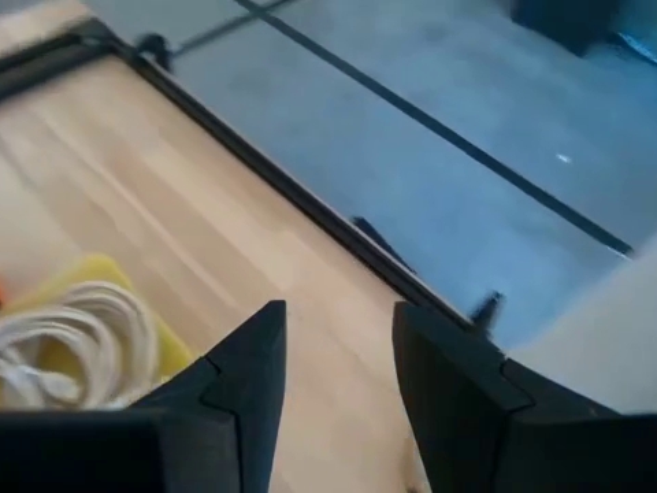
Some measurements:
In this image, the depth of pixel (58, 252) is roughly 1.7 feet.
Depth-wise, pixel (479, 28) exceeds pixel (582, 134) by 1.2 feet.
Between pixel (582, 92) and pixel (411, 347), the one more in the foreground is pixel (411, 347).
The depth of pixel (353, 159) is 5.9 feet.
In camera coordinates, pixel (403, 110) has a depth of 6.6 feet.
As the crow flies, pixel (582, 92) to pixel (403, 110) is 3.2 feet.
